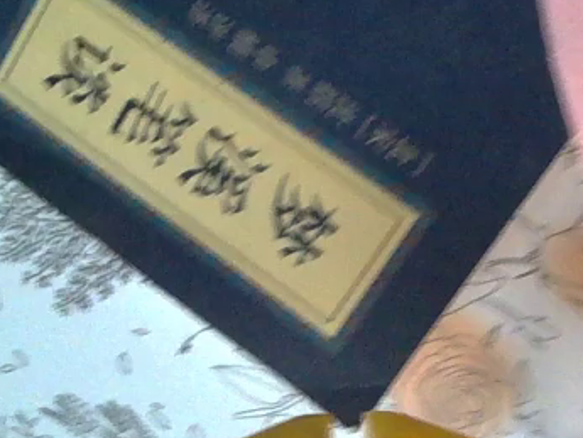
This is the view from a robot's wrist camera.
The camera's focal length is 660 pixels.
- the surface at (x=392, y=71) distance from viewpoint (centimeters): 12.5
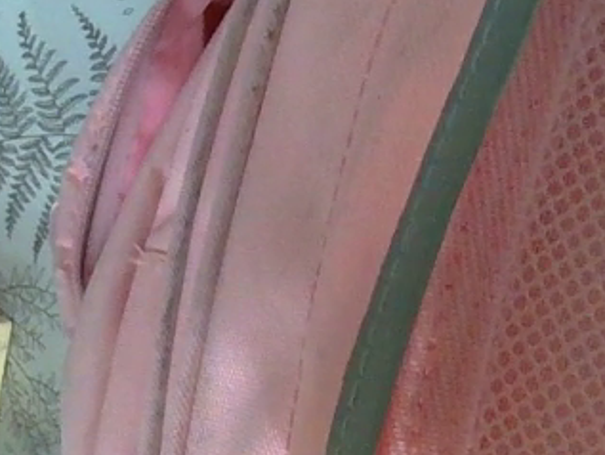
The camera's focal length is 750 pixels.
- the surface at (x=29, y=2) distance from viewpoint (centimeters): 30.2
